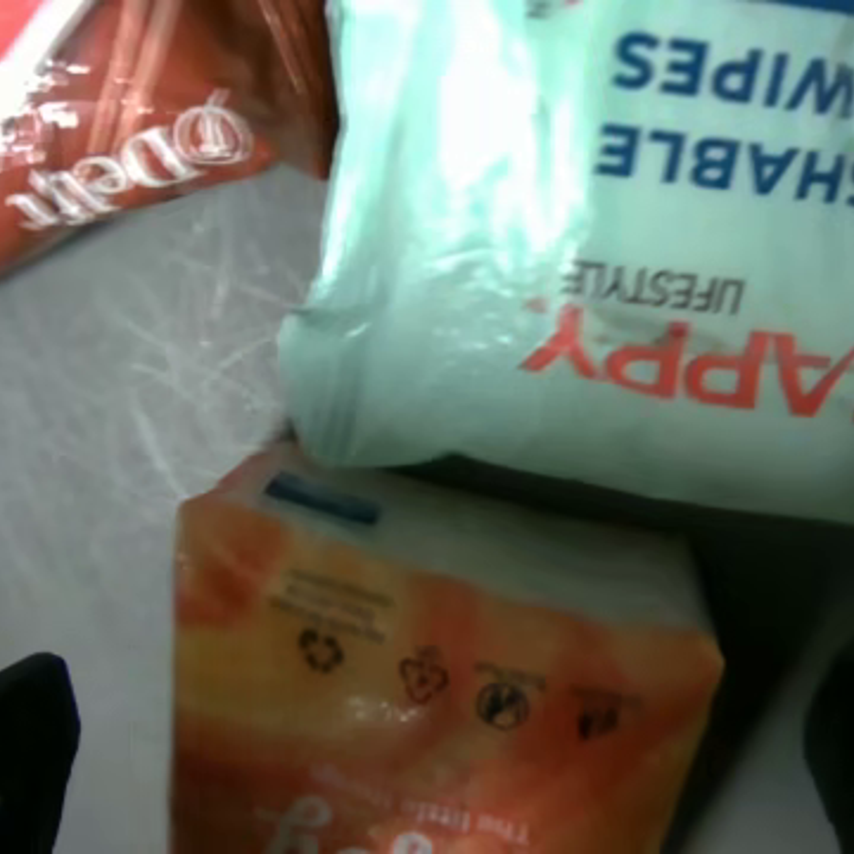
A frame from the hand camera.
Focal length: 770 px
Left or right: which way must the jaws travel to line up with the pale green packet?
right

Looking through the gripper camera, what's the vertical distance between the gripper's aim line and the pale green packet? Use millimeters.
up: 57

